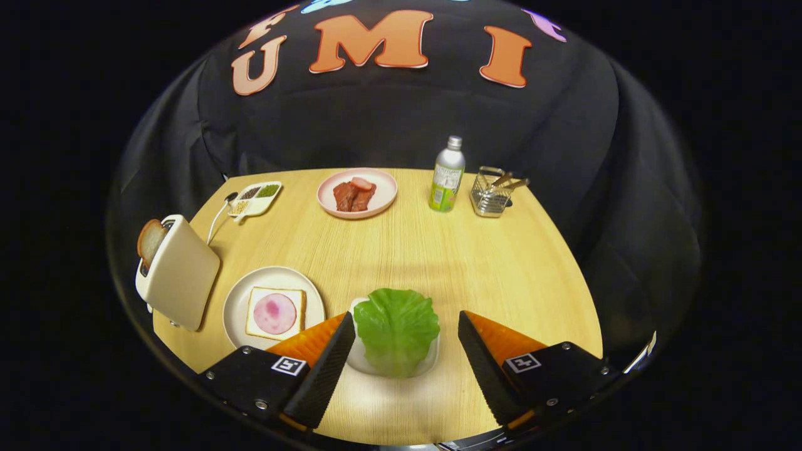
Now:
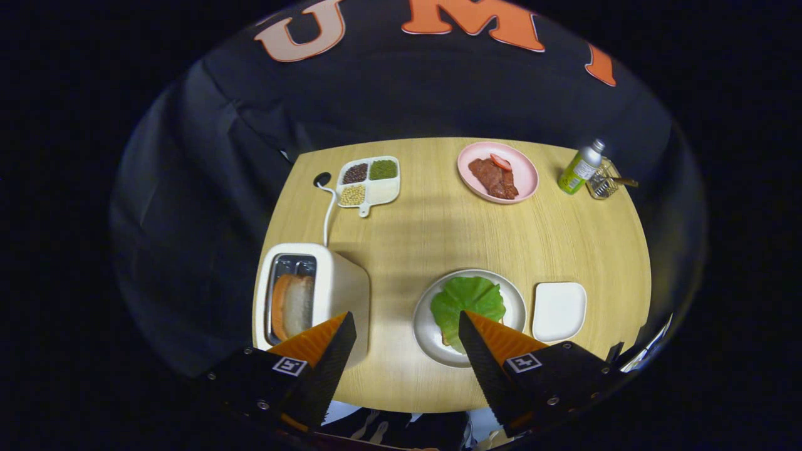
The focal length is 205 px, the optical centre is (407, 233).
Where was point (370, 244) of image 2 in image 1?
[233, 243]
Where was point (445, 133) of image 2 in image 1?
[343, 168]
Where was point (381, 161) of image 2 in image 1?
[271, 185]
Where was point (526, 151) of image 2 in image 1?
[404, 176]
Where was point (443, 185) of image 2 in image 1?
[305, 204]
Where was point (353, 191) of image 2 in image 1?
[241, 205]
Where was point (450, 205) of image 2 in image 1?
[301, 219]
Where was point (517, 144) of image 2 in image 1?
[401, 171]
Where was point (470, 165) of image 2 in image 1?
[335, 188]
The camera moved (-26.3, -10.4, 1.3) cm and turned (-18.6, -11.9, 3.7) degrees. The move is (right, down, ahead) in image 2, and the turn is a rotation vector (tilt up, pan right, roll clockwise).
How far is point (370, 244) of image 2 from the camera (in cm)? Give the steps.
Same point in image 1: (233, 243)
Lens distortion: too large to triangulate
Depth ≈ 42.6 cm
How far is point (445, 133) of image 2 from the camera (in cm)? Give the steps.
Same point in image 1: (343, 168)
Lens distortion: too large to triangulate
Depth ≈ 63.2 cm
